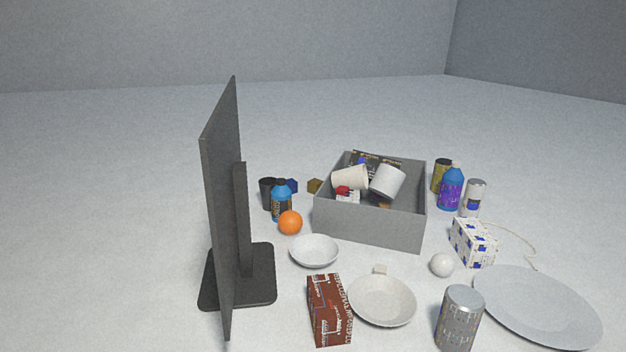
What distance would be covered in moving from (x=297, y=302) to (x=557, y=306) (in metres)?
0.564

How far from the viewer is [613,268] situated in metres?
0.823

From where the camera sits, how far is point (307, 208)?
1061 millimetres

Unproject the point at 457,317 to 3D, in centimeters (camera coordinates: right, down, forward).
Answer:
(24.7, 24.1, 54.7)

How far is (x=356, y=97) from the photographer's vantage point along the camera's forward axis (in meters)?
2.825

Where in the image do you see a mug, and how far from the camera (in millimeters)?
(387, 181), 959 millimeters

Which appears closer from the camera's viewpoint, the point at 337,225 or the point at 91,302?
the point at 91,302

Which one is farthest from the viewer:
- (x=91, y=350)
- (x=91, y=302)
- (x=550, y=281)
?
(x=550, y=281)

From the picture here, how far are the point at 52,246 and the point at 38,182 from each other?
0.496 metres

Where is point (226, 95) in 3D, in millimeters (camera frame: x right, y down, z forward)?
(-160, -149, 592)

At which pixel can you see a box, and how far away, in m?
[473, 242], 0.777 m

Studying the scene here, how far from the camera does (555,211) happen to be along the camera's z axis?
1.083 m

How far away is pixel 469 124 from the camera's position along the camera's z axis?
2078 mm

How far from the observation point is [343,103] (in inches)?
101.27

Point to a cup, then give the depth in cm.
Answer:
(351, 177), 98.1 cm

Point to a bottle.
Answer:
(450,188)

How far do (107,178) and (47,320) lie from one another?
0.702 m

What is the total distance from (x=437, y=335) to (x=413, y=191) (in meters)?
0.647

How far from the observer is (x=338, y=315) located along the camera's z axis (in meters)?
0.580

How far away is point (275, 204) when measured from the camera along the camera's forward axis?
95.1 centimetres

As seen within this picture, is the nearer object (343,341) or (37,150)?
(343,341)
